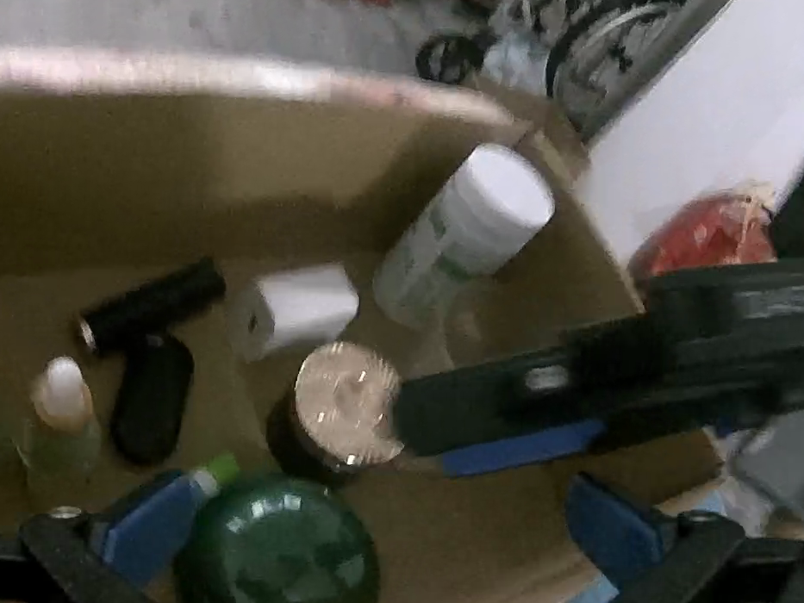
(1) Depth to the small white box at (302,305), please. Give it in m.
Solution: 0.312 meters
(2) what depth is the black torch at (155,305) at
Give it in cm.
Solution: 30.6 centimeters
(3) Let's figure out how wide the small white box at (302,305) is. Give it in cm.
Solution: 3.9 centimeters
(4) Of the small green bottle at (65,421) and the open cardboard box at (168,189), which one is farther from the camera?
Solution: the open cardboard box
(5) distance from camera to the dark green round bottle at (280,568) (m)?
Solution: 0.231 meters
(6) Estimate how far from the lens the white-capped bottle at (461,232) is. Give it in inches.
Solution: 13.5 inches
